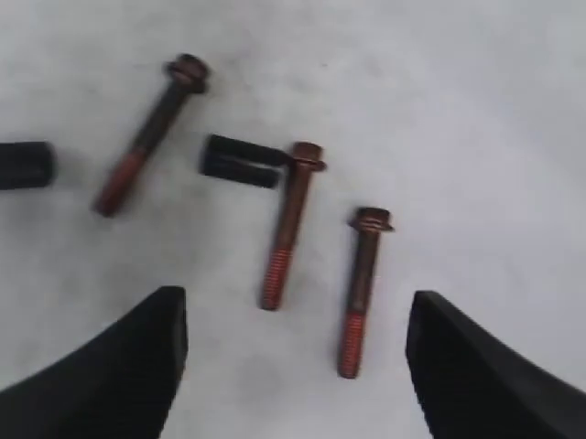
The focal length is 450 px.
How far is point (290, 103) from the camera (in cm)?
21.4
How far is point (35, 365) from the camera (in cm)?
17.3
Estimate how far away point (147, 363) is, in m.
0.096
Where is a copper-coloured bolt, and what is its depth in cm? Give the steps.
Position in the image: (371, 221)
Opposite edges: (358, 371), (373, 208)
Apparent size = sqrt((373 - 358)^2 + (371 - 208)^2) = 164 px
Real size ≈ 7.0 cm
Depth = focal length * real size / apparent size = 450 * 7.0 / 164 = 19.2 cm
